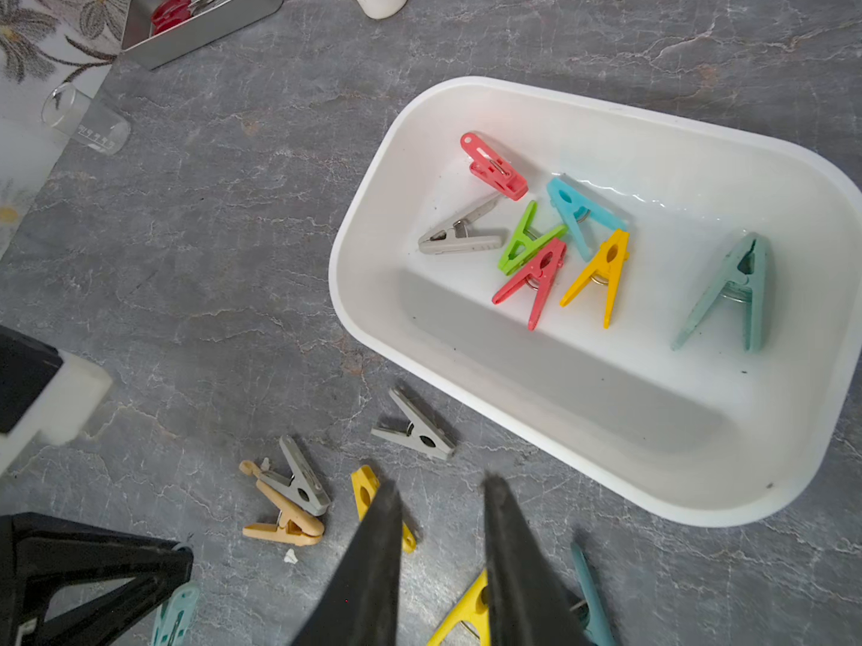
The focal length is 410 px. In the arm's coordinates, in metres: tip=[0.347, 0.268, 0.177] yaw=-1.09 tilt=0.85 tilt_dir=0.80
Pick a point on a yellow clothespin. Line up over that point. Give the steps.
Yellow clothespin: pixel (363, 477)
Where the gripper would land: (528, 460)
Error right in the picture ≈ -0.103 m
Error up in the picture ≈ -0.012 m
Picture right, in the arm's axes = (cos(yaw), sin(yaw)) = (cos(-1.09), sin(-1.09)) = (0.462, -0.887)
Picture up, in the arm's axes = (-sin(yaw), cos(yaw)) = (0.887, 0.462)
Move = error right × picture right + error up × picture up = -0.103 × (0.462, -0.887) + (-0.012) × (0.887, 0.462) = (-0.058, 0.086) m
Target = tip + move = (0.347, 0.268) + (-0.058, 0.086) = (0.289, 0.354) m
Distance to move = √((-0.058)² + 0.086²) = 0.104 m
Lined up before the move (within 0.02 m)? 0.104 ≥ 0.02, so no
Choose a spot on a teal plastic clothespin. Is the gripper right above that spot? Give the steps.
Teal plastic clothespin: pixel (739, 282)
Where the gripper would land: (528, 460)
Error right in the picture ≈ 0.117 m
Error up in the picture ≈ 0.087 m
Picture right, in the arm's axes = (cos(yaw), sin(yaw)) = (cos(-1.09), sin(-1.09)) = (0.462, -0.887)
Picture up, in the arm's axes = (-sin(yaw), cos(yaw)) = (0.887, 0.462)
Move = error right × picture right + error up × picture up = 0.117 × (0.462, -0.887) + 0.087 × (0.887, 0.462) = (0.131, -0.064) m
Target = tip + move = (0.347, 0.268) + (0.131, -0.064) = (0.478, 0.204) m
Distance to move = √(0.131² + (-0.064)²) = 0.146 m
Lined up (within 0.02 m)? 0.146 ≥ 0.02, so no
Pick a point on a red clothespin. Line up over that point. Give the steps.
Red clothespin: pixel (491, 167)
Where the gripper would land: (528, 460)
Error right in the picture ≈ -0.008 m
Error up in the picture ≈ 0.168 m
Picture right, in the arm's axes = (cos(yaw), sin(yaw)) = (cos(-1.09), sin(-1.09)) = (0.462, -0.887)
Picture up, in the arm's axes = (-sin(yaw), cos(yaw)) = (0.887, 0.462)
Move = error right × picture right + error up × picture up = -0.008 × (0.462, -0.887) + 0.168 × (0.887, 0.462) = (0.145, 0.085) m
Target = tip + move = (0.347, 0.268) + (0.145, 0.085) = (0.492, 0.353) m
Distance to move = √(0.145² + 0.085²) = 0.168 m
Lined up before the move (within 0.02 m)? 0.168 ≥ 0.02, so no
